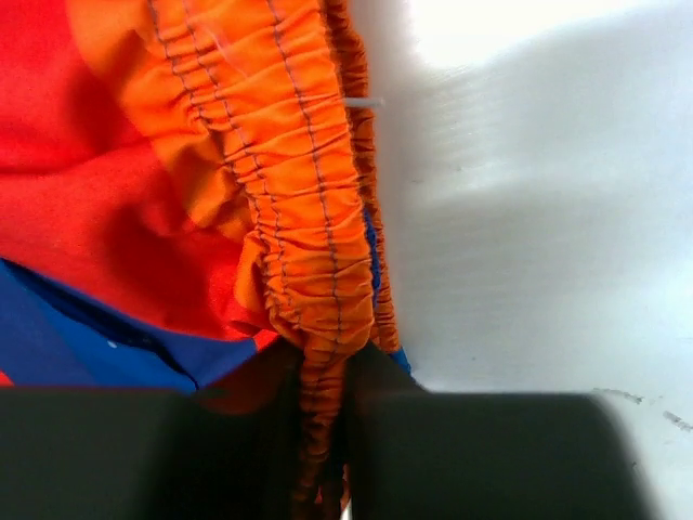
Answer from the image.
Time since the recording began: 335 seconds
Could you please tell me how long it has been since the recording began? It has been 335 seconds since the recording began.
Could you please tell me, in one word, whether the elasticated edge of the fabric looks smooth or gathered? Gathered
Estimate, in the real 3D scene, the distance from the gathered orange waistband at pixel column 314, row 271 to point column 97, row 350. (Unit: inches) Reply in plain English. About 4.5 in, straight-line.
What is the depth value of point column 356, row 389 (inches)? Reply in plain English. I'd estimate 3.1 in.
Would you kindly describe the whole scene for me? A piece of red, orange and blue fabric lies on a whitish surface, with rows of dark stitching along its ruched orange band. Two dark, blurry gripper fingers at the bottom of the view are closed around part of the band. The pale surface to the right is mostly bare, with a few dark marks.
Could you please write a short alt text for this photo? A robot's gripper holds brightly coloured fabric over a pale surface.
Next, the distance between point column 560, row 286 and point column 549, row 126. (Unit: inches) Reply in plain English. Around 1.9 in.
